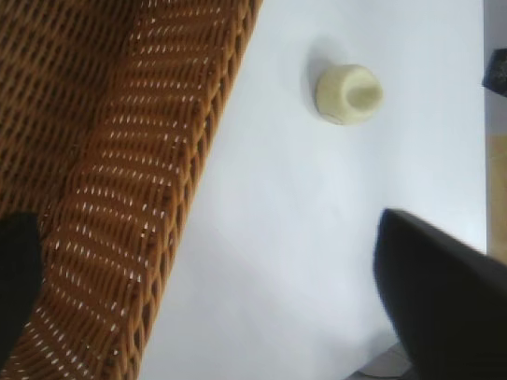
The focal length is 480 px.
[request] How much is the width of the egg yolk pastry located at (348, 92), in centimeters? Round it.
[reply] 6
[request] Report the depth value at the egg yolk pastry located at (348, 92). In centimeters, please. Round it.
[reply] 42
